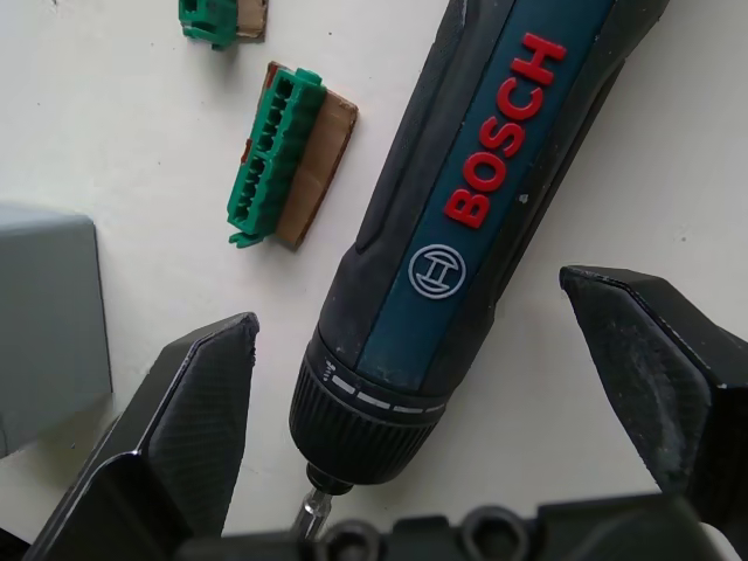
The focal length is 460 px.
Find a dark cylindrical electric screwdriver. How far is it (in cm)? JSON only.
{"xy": [520, 73], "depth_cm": 8.1}
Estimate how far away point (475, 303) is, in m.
0.095
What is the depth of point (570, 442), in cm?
11.8
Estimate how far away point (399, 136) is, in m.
0.095
